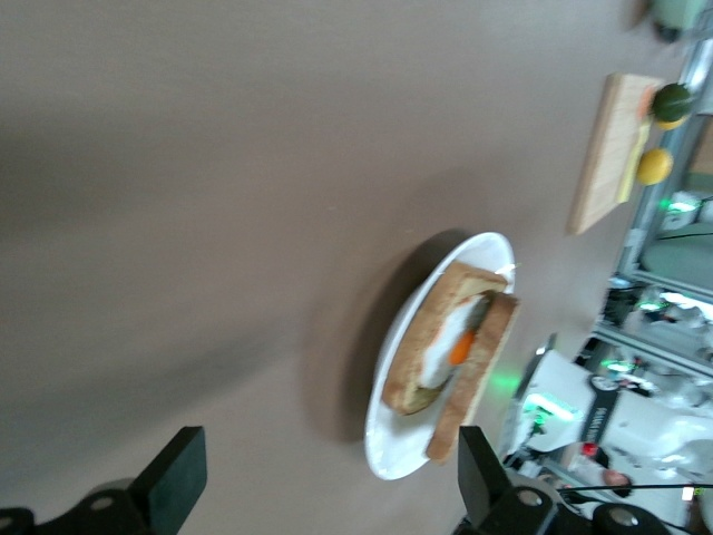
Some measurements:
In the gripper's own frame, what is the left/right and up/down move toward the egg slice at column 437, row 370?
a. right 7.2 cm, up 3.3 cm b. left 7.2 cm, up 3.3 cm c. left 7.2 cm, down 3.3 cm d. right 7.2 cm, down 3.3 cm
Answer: d
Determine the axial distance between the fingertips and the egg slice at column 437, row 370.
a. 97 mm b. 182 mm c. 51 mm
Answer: b
